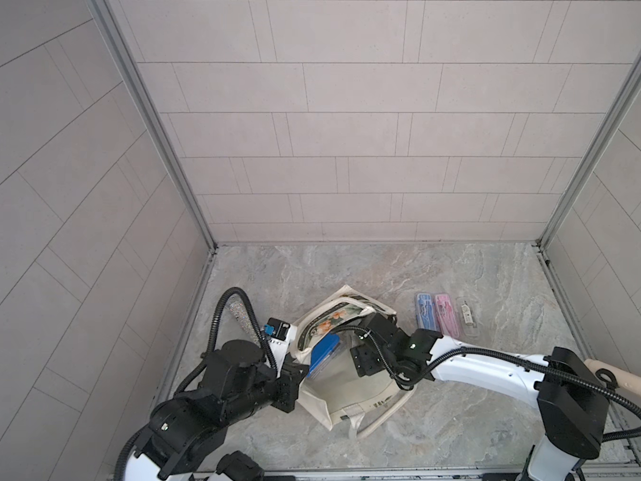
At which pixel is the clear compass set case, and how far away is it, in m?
(468, 316), 1.009 m
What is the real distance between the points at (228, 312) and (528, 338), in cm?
85.4
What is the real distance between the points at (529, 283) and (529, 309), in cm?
9.8
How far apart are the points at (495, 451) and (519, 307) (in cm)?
42.8
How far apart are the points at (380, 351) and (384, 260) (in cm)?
57.4
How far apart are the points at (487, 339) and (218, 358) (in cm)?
74.5
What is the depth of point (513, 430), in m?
0.822
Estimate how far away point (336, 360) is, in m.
0.895
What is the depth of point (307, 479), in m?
0.762
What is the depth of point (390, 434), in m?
0.818
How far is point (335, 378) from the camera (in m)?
0.853
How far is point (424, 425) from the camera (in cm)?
83.1
